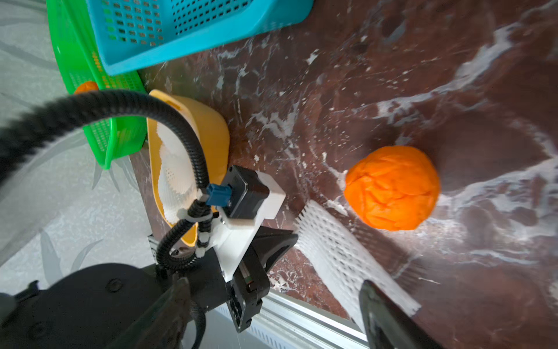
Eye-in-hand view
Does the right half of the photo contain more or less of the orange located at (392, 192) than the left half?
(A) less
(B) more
(B)
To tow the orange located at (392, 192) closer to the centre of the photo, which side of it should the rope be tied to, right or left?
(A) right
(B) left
(B)
